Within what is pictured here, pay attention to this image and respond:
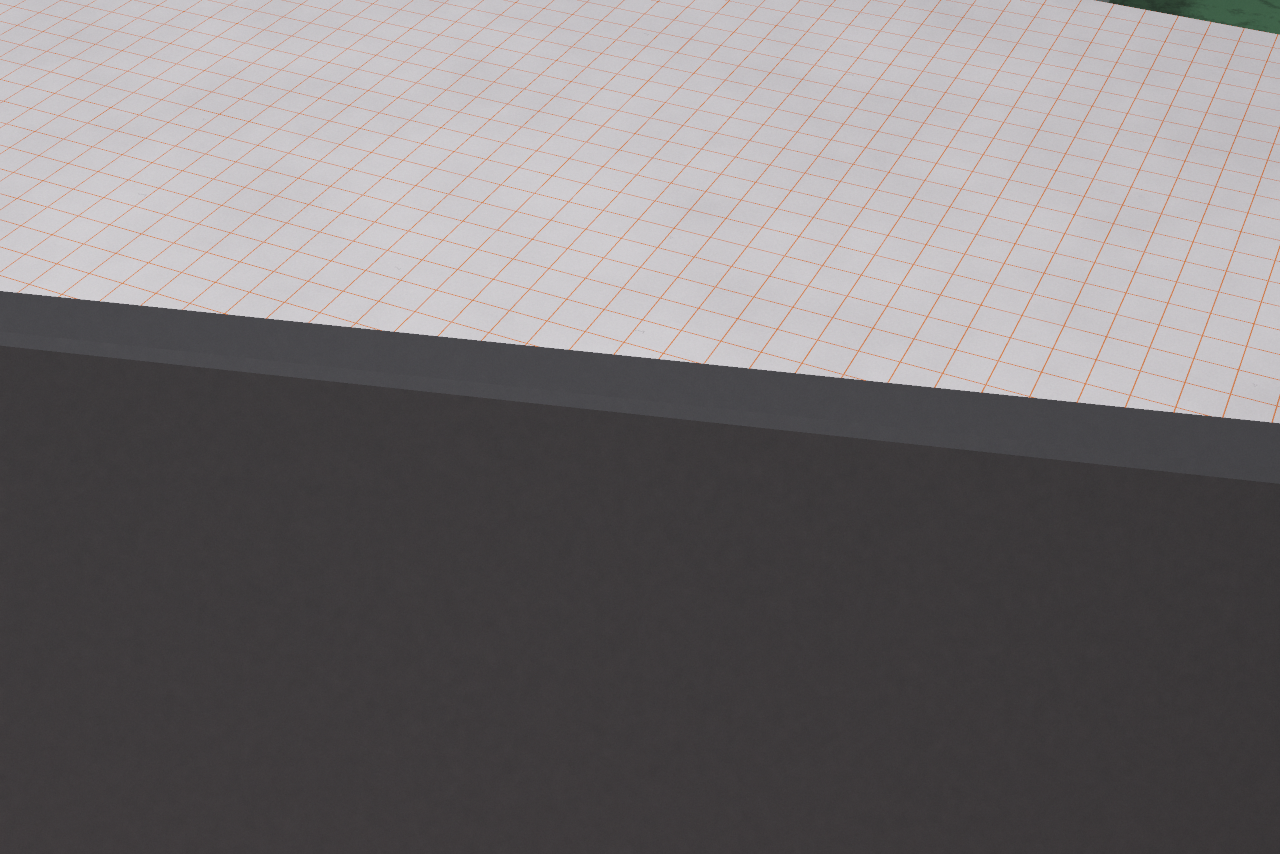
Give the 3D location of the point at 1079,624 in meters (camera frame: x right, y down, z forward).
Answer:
(0.045, 0.020, 0.175)

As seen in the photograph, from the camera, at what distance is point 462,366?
0.169m

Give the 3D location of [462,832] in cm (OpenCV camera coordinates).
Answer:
(-2.3, 5.3, 22.5)

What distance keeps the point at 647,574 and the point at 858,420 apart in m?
0.032

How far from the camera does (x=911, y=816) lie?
205 millimetres

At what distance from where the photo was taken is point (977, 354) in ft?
1.795

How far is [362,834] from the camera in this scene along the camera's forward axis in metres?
0.230

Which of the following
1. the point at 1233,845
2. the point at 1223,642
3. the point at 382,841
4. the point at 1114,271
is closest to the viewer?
the point at 1223,642

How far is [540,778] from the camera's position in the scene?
8.38 inches

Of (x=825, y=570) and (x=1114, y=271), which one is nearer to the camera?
(x=825, y=570)

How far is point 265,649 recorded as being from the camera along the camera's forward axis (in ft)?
0.667

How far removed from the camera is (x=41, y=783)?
0.771 ft

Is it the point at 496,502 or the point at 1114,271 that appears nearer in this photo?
the point at 496,502

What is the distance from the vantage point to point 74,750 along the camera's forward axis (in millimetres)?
227

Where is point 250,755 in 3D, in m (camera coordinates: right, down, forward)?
(-0.050, 0.042, 0.221)

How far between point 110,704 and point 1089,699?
0.121 metres

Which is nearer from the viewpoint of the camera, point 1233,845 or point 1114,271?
point 1233,845

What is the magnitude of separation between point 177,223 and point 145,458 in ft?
1.467

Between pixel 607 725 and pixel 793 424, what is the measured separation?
56mm

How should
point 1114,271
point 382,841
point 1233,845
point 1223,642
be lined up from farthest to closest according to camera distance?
1. point 1114,271
2. point 382,841
3. point 1233,845
4. point 1223,642

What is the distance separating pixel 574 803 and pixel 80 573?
67mm

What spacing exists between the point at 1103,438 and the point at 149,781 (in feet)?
0.452

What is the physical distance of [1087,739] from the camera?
18.8 centimetres
